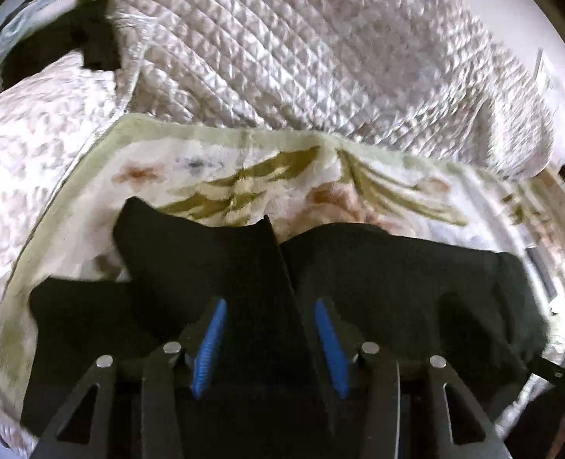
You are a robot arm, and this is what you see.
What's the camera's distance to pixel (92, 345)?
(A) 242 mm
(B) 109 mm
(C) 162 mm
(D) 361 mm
B
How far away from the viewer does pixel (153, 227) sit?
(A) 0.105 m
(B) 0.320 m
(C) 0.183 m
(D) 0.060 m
C
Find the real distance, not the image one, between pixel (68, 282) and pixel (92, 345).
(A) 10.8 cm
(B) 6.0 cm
B
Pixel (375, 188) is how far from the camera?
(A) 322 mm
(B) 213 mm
A
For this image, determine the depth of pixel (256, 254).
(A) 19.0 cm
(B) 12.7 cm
A
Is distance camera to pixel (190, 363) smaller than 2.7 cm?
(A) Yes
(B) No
B
